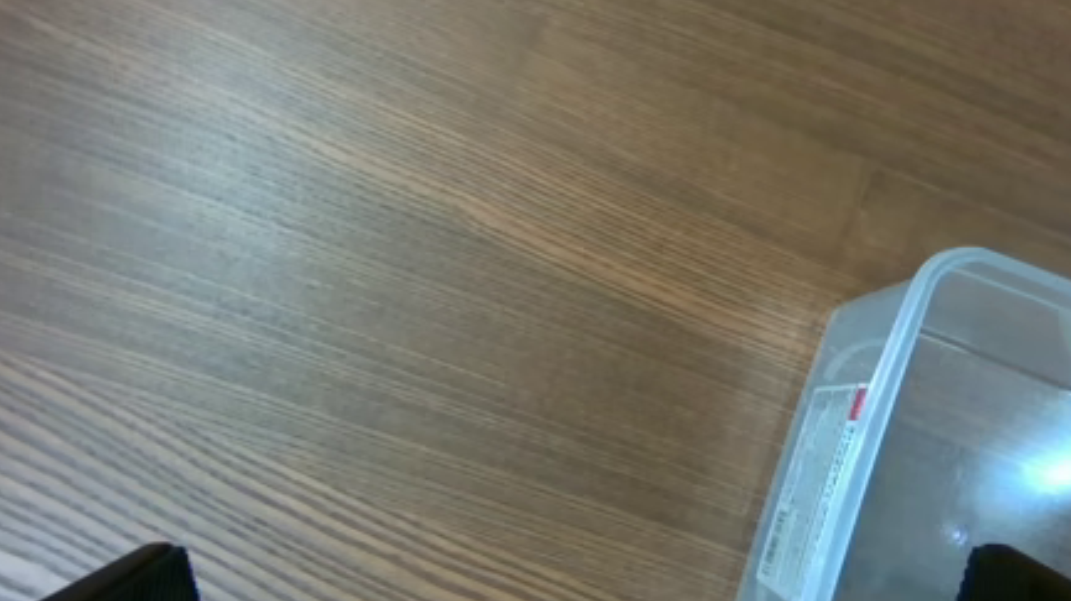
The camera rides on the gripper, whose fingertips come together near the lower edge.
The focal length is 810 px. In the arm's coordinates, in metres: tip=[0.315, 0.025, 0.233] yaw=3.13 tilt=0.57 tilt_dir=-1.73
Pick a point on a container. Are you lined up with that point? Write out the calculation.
Container: at (1032, 419)
Where the gripper would land: (527, 441)
Gap right in the image ≈ 0.229 m
Gap up in the image ≈ 0.011 m
Image right, in the arm's axes = (cos(yaw), sin(yaw)) = (cos(3.13), sin(3.13)) = (-1.000, 0.012)
Image up, in the arm's axes = (-sin(yaw), cos(yaw)) = (-0.012, -1.000)
Move = gap right × image right + gap up × image up = 0.229 × (-1.000, 0.012) + 0.011 × (-0.012, -1.000) = (-0.229, -0.008) m
Goal = tip + move = (0.315, 0.025) + (-0.229, -0.008) = (0.086, 0.017) m
Length of the move = √((-0.229)² + (-0.008)²) = 0.229 m
Lined up (within 0.02 m)? 0.229 ≥ 0.02, so no
